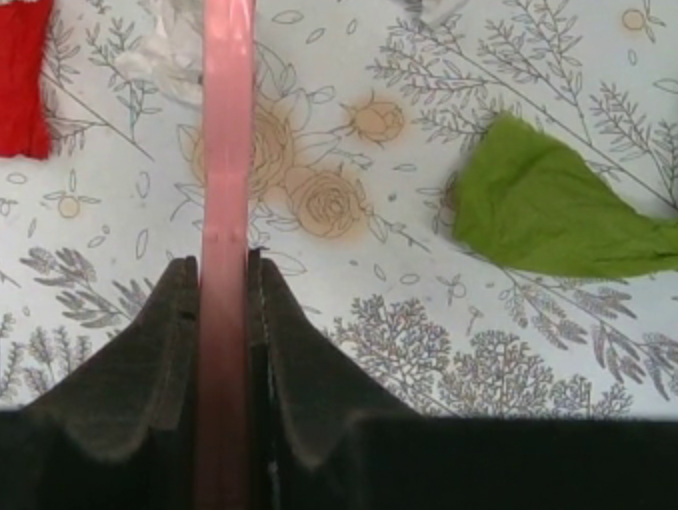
Measured from the camera, point (x=671, y=365) is 13.2 inches away.
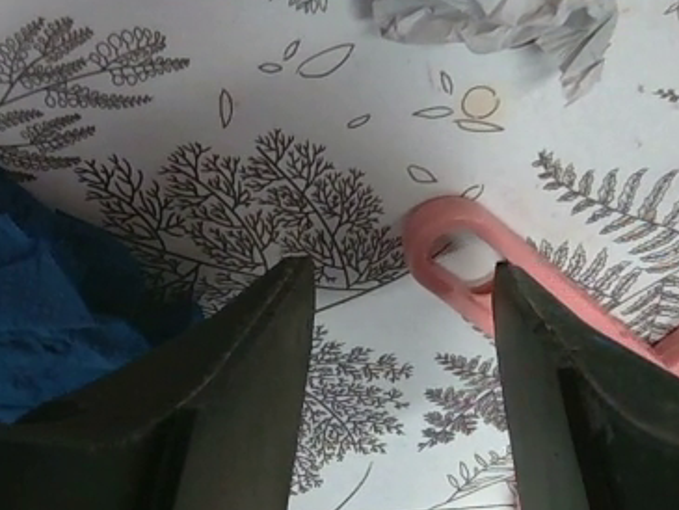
Measured from the camera, point (x=168, y=116) is 5.4 inches away.
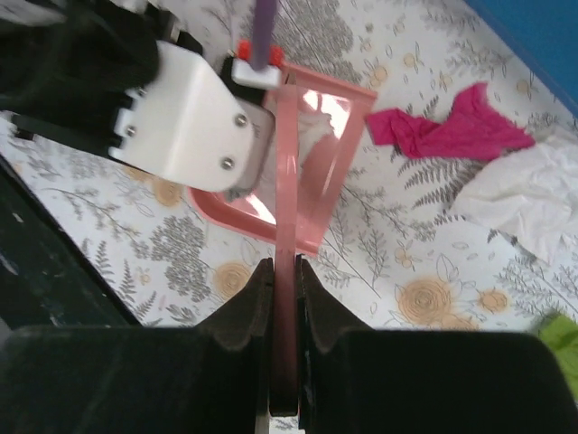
Measured from the camera, point (x=410, y=199) is 11.7 inches away.
